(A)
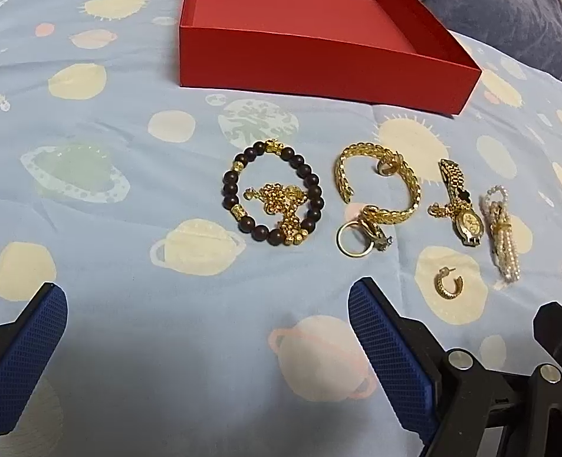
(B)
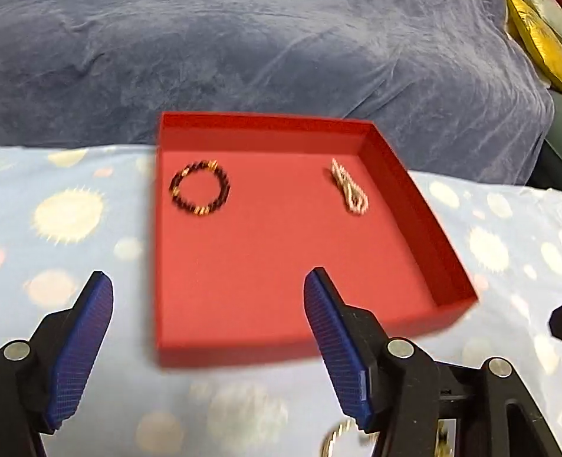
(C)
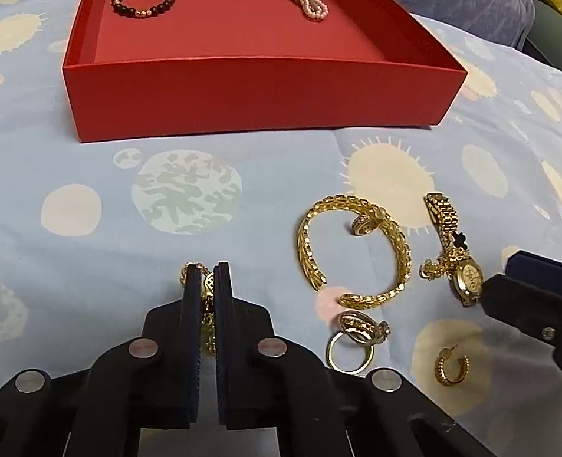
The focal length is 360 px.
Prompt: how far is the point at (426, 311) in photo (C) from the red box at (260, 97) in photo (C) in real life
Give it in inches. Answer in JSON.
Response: {"estimate_in": 5.4}

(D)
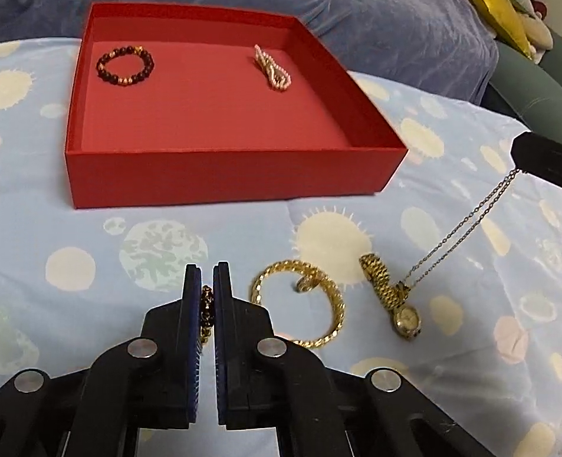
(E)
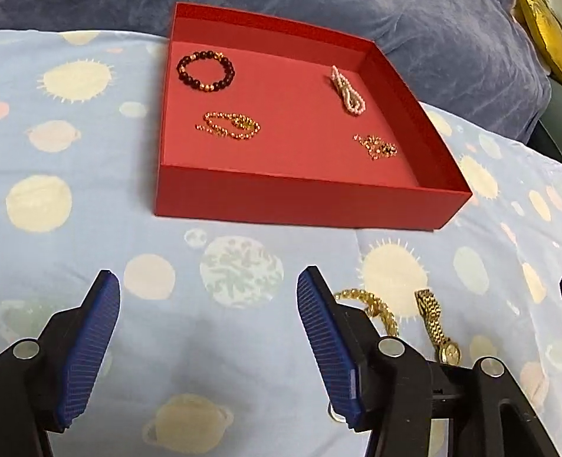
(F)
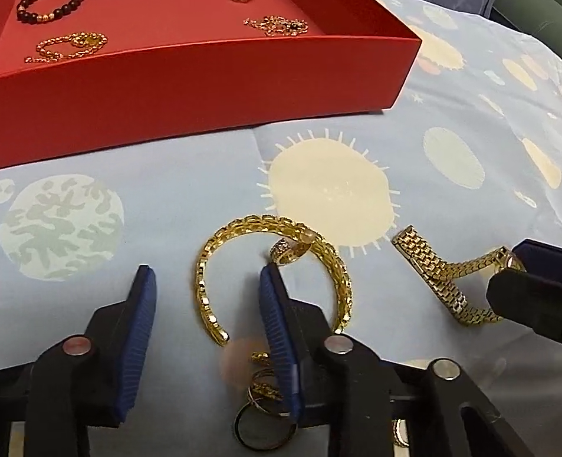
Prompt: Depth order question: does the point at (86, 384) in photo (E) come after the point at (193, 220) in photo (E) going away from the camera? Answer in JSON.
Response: {"estimate": false}

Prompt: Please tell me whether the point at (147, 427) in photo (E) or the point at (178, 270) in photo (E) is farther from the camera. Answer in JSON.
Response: {"estimate": "point at (178, 270) in photo (E)"}

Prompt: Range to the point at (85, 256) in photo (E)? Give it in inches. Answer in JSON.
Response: {"estimate_in": 7.5}

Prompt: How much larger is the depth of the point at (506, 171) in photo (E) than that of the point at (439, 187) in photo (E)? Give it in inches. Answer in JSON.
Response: {"estimate_in": 5.3}

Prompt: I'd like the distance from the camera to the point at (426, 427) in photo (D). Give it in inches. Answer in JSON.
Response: {"estimate_in": 2.4}

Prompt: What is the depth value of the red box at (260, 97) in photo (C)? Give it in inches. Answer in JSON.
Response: {"estimate_in": 7.0}

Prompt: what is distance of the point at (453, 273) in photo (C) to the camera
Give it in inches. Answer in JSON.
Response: {"estimate_in": 7.2}

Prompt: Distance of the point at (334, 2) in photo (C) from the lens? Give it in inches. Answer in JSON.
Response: {"estimate_in": 12.9}

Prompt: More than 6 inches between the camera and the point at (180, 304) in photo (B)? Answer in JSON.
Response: {"estimate": true}

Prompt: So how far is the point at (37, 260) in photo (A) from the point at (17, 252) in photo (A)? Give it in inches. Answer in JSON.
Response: {"estimate_in": 0.5}

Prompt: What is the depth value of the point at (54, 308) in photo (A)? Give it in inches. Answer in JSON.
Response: {"estimate_in": 3.8}

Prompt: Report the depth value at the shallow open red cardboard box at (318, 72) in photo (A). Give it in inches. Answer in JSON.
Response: {"estimate_in": 9.5}

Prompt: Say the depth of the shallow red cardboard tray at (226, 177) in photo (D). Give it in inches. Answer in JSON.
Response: {"estimate_in": 8.8}

